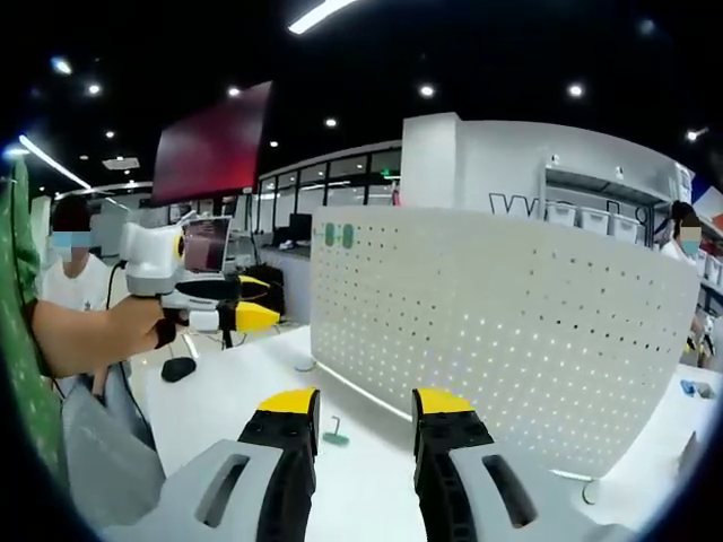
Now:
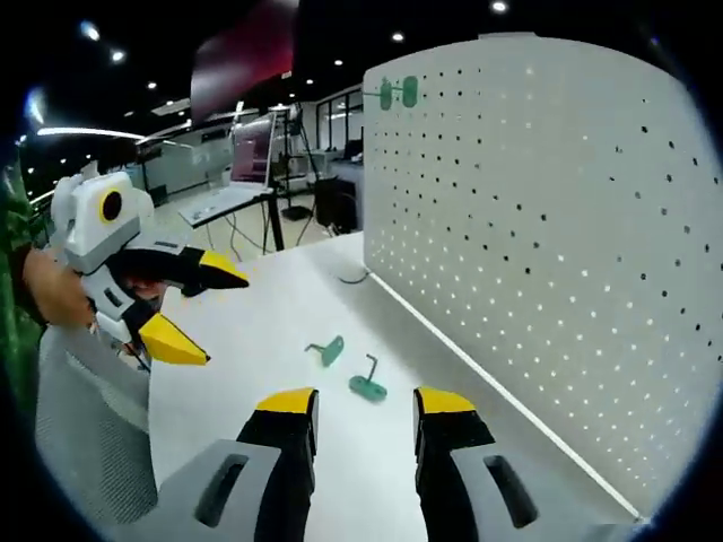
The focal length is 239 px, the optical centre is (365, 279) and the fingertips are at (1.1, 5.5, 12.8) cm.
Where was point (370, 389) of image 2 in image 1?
[337, 439]
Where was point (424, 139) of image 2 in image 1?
[357, 273]
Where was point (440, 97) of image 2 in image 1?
[369, 245]
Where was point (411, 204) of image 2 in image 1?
[349, 316]
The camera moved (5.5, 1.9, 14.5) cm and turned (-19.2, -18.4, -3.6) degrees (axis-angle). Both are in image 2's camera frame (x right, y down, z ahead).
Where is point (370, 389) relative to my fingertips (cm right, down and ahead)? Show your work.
In image 1: (337, 439)
Lens distortion: too large to triangulate
Estimated depth ≈ 24.6 cm
Right of the camera ≈ 0.6 cm
Down from the camera ≈ 12.4 cm
Offset = (right, down, depth) - fingertips = (0.6, 12.4, 24.6) - (1.1, 5.5, 12.8) = (-0.5, 6.9, 11.8) cm
Between the fingers? no
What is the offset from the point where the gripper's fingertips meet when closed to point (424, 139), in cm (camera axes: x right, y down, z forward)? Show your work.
In image 1: (357, 273)
Lens distortion: too large to triangulate
Estimated depth ≈ 23.7 cm
Right of the camera ≈ 6.8 cm
Down from the camera ≈ -16.2 cm
Offset = (right, down, depth) - fingertips = (6.8, -16.2, 23.7) - (1.1, 5.5, 12.8) = (5.7, -21.7, 10.9) cm
Between the fingers? no
